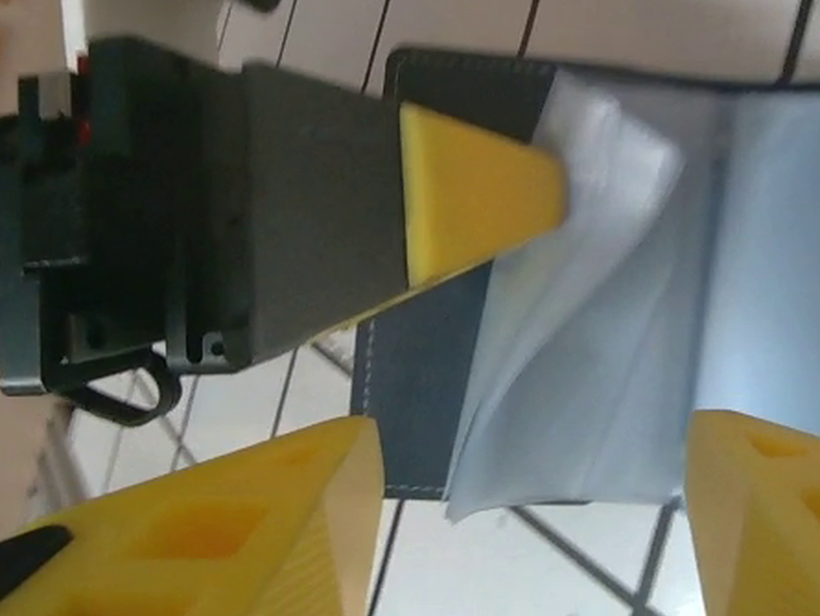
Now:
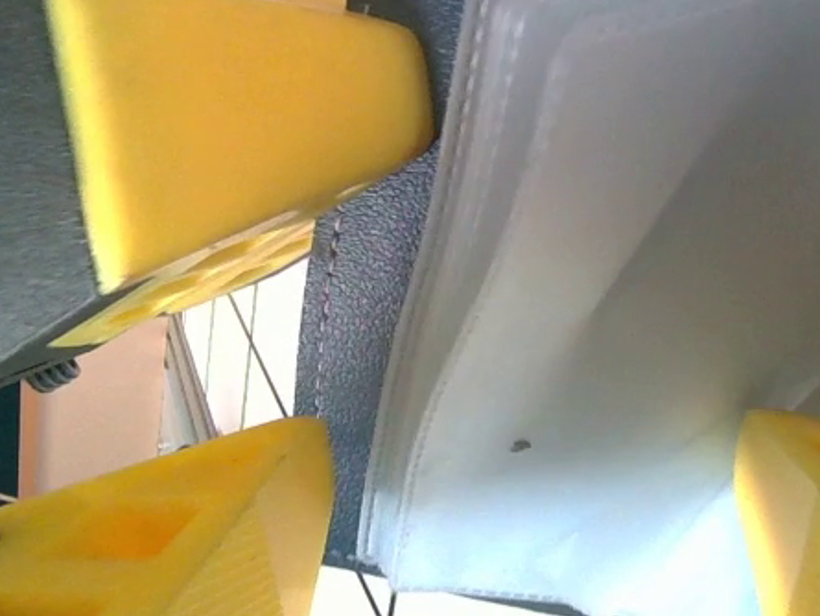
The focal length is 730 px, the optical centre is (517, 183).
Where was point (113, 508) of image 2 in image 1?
on the gripper
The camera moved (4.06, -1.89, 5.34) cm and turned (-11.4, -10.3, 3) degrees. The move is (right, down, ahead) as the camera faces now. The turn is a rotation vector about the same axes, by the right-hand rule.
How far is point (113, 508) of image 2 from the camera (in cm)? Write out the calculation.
In image 1: it moves with the camera, so can't triangulate
Estimated depth ≈ 7.0 cm
